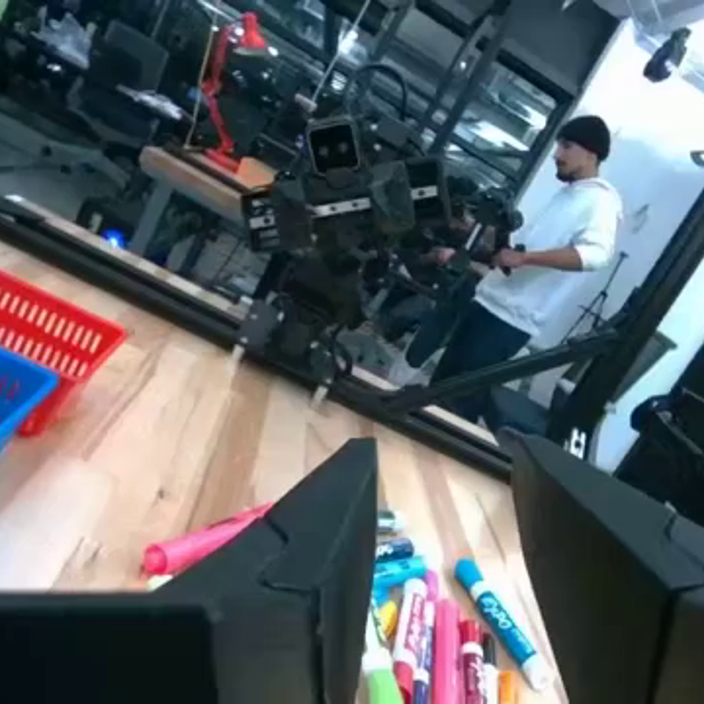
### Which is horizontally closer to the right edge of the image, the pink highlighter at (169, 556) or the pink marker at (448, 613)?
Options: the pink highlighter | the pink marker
the pink marker

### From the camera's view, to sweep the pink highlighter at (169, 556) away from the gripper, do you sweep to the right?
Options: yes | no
no

